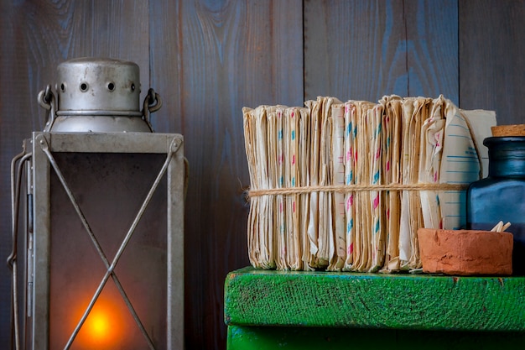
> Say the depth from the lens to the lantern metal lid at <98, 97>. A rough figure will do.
0.88 metres.
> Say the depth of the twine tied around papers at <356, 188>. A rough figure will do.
0.81 metres.
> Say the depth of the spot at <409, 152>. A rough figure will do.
0.80 metres.
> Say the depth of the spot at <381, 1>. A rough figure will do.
1.00 metres.
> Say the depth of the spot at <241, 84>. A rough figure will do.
1.00 metres.
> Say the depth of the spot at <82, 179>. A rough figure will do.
0.86 metres.
